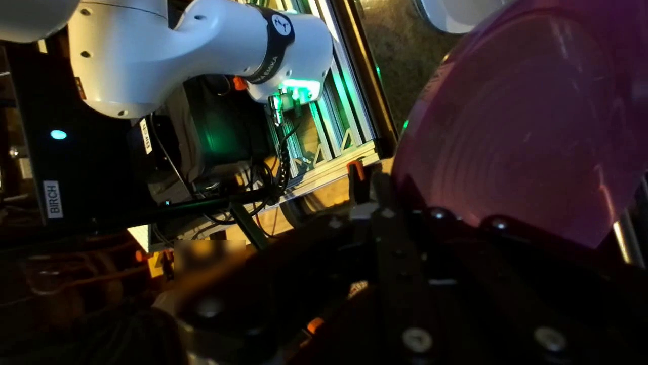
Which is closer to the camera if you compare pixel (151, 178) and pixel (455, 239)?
pixel (455, 239)

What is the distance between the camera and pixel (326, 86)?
0.714 m

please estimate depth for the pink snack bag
I don't see the pink snack bag anywhere in the frame.

